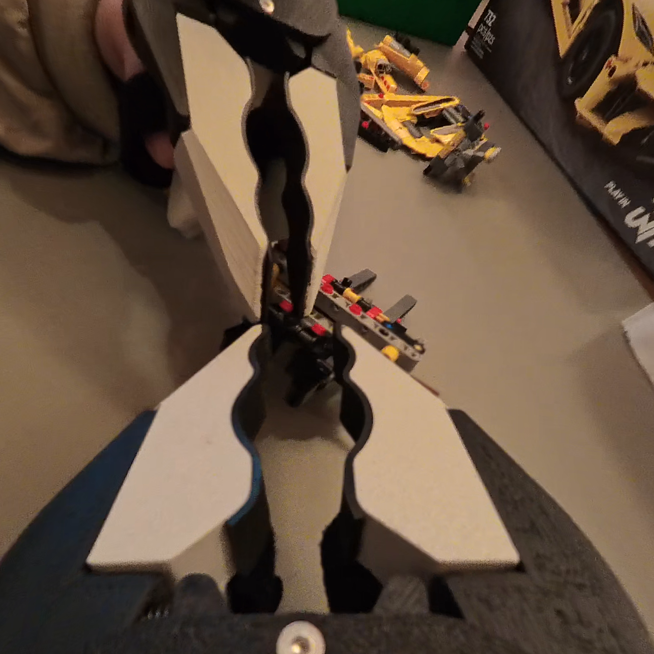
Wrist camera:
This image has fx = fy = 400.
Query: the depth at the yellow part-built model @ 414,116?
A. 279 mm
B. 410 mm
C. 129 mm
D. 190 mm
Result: B.
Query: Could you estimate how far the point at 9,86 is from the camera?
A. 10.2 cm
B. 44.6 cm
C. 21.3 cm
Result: C.
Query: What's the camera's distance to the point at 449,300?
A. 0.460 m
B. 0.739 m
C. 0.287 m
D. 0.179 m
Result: C.
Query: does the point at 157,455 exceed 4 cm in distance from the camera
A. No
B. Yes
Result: B.
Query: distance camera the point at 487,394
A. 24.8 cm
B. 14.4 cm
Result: A.
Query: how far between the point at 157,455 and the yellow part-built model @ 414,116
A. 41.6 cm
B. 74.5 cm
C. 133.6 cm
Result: A.
